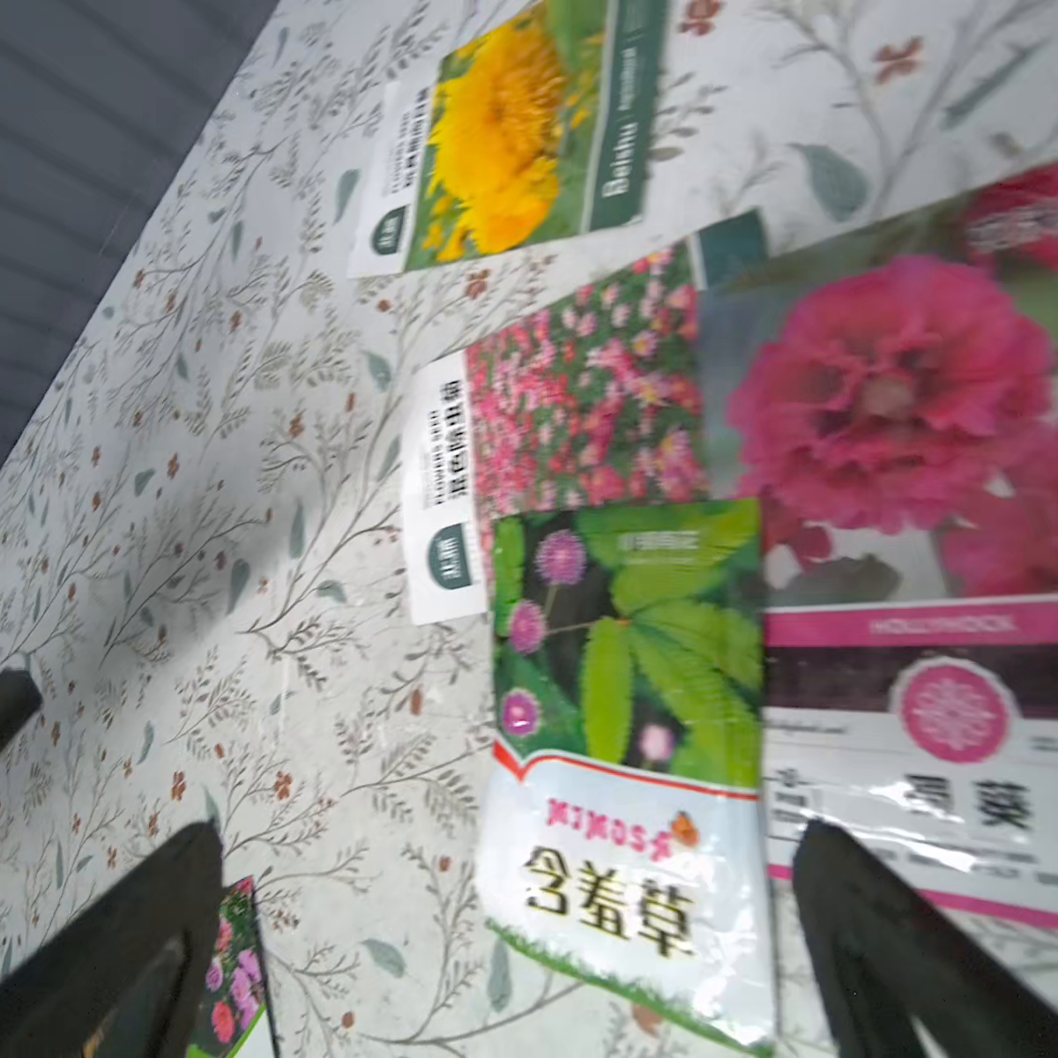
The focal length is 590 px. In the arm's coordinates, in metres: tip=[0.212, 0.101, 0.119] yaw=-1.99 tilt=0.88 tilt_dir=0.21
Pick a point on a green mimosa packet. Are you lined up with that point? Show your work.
Green mimosa packet: pixel (621, 685)
Where the gripper would land if it went straight down: (733, 759)
Gap right in the picture ≈ -0.038 m
Gap up in the picture ≈ 0.019 m
Picture right, in the arm's axes = (cos(yaw), sin(yaw)) = (cos(-1.99), sin(-1.99)) = (-0.407, -0.913)
Picture up, in the arm's axes = (-sin(yaw), cos(yaw)) = (0.913, -0.407)
Move = gap right × picture right + gap up × picture up = -0.038 × (-0.407, -0.913) + 0.019 × (0.913, -0.407) = (0.033, 0.027) m
Goal = tip + move = (0.212, 0.101) + (0.033, 0.027) = (0.245, 0.128) m
Distance to move = √(0.033² + 0.027²) = 0.043 m
Lined up (within 0.02 m)? 0.043 ≥ 0.02, so no
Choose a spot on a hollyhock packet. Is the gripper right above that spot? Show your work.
Hollyhock packet: pixel (982, 460)
Where the gripper would land if it went straight down: (733, 759)
Gap right in the picture ≈ 0.072 m
Gap up in the picture ≈ 0.078 m
Picture right, in the arm's axes = (cos(yaw), sin(yaw)) = (cos(-1.99), sin(-1.99)) = (-0.407, -0.913)
Picture up, in the arm's axes = (-sin(yaw), cos(yaw)) = (0.913, -0.407)
Move = gap right × picture right + gap up × picture up = 0.072 × (-0.407, -0.913) + 0.078 × (0.913, -0.407) = (0.042, -0.097) m
Goal = tip + move = (0.212, 0.101) + (0.042, -0.097) = (0.254, 0.004) m
Distance to move = √(0.042² + (-0.097)²) = 0.106 m
Lined up (within 0.02 m)? 0.106 ≥ 0.02, so no
